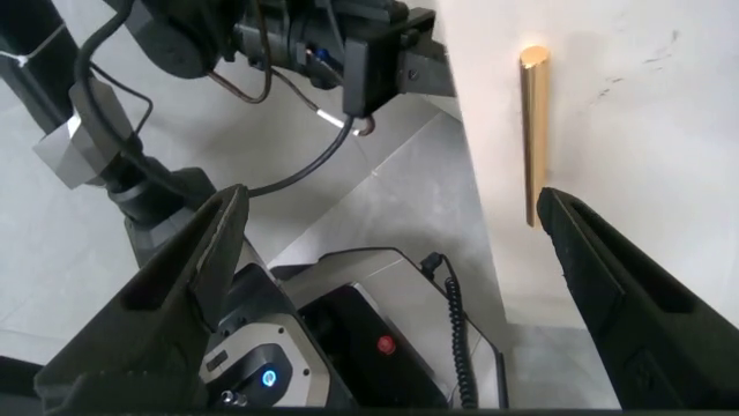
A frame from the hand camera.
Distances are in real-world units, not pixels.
line length the spot at pixel (353,156) to the spot at pixel (249,172) = 272 mm
the spot at pixel (410,235) depth = 921 mm
the spot at pixel (353,156) depth estimate = 1007 mm
the spot at pixel (52,322)/the spot at pixel (246,328) farther from lens = the spot at pixel (52,322)
the spot at pixel (445,173) z-depth = 961 mm
the spot at pixel (405,154) camera distance = 1035 mm
the spot at pixel (249,172) depth value = 885 mm
